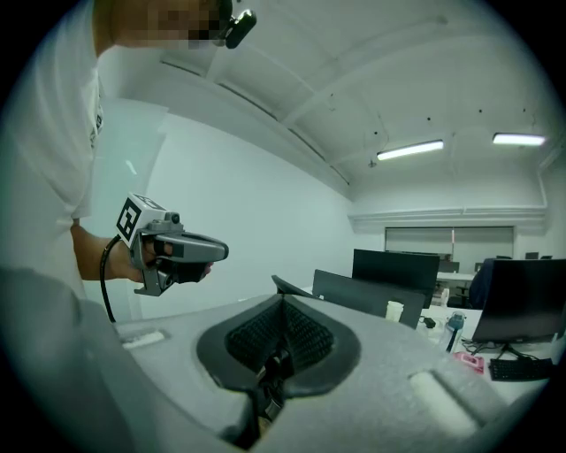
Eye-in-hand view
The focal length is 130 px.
If I'm looking through this camera, how far away is pixel (332, 197)? No need to be exact. Don't use digits.
Three hundred twenty-two centimetres
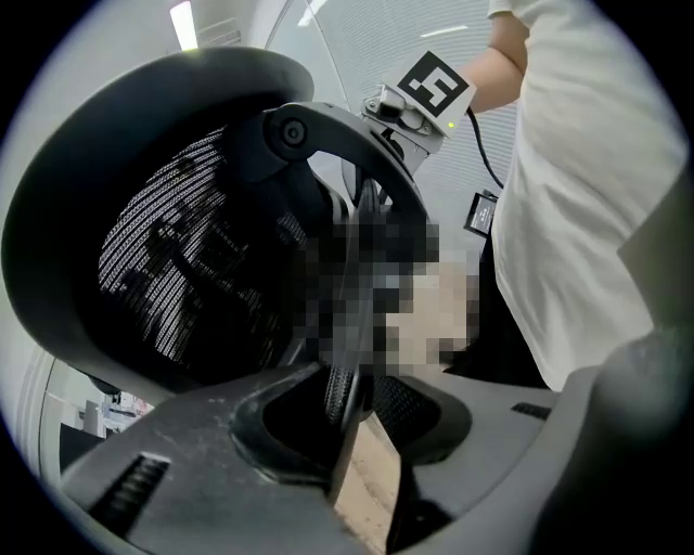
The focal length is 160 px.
If I'm looking through this camera, how far away is pixel (395, 131)? No need to be exact. Don't use digits.
Fifteen centimetres
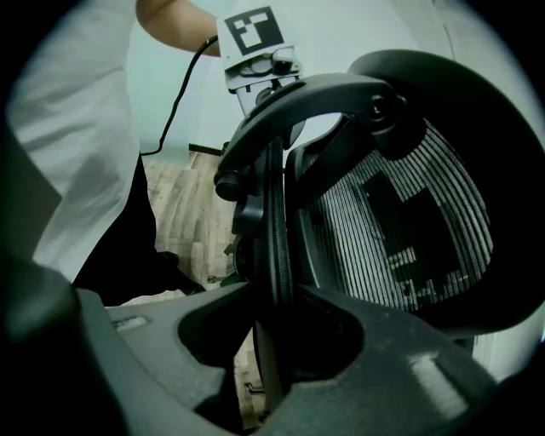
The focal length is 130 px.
If I'm looking through this camera, how far away is pixel (392, 234)? No need to be exact. Don't use digits.
Seventy-three centimetres
